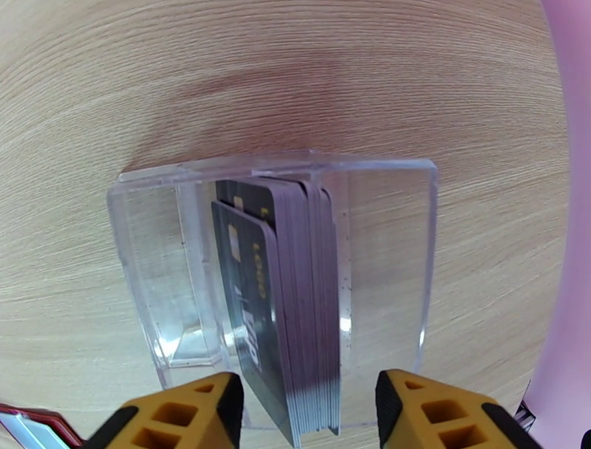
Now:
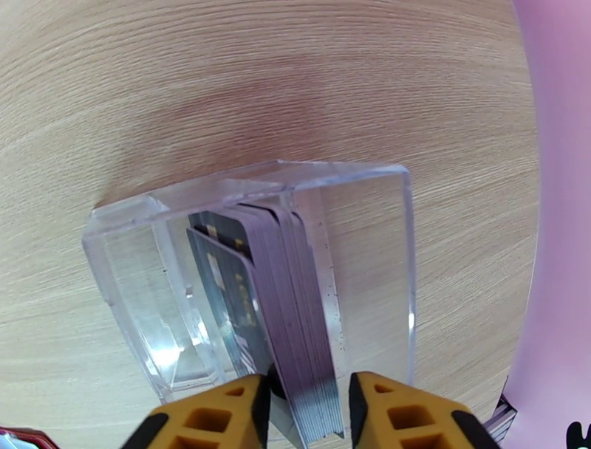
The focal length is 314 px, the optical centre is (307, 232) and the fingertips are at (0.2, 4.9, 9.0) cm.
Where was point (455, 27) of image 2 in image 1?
[493, 30]
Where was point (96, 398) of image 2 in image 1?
[122, 379]
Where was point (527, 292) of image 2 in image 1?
[554, 293]
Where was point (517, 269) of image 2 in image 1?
[547, 269]
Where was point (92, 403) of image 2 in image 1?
[117, 385]
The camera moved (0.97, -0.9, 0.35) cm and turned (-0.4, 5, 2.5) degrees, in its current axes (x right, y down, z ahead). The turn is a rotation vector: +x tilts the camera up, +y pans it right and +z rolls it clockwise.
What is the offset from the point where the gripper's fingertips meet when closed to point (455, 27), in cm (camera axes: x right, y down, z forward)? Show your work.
Same point in image 1: (493, 30)
Lens distortion: small
With the camera's turn undone = (493, 30) rotated by (0.4, -5, -2.5) degrees = (450, 29)
Disparity in x = 450 - 455 = -5 px, too small to triangulate
Depth by eye: about 13.8 cm
Right of the camera: about 8.9 cm
Down from the camera: about -12.3 cm
From the fingertips = (right, down, depth) - fingertips = (8.9, -12.3, 13.8) - (0.2, 4.9, 9.0) = (8.7, -17.2, 4.8) cm
Between the fingers? no
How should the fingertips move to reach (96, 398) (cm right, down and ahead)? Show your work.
Same point in image 1: (122, 379)
Lens distortion: small
With the camera's turn undone = (122, 379) rotated by (0.4, -5, -2.5) degrees = (91, 394)
Disparity in x = 91 - 96 = -5 px, too small to triangulate
Depth by eye: about 13.7 cm
Right of the camera: about -13.3 cm
Down from the camera: about 10.5 cm
From the fingertips = (right, down, depth) - fingertips = (-13.3, 10.5, 13.7) - (0.2, 4.9, 9.0) = (-13.5, 5.6, 4.7) cm
Between the fingers? no
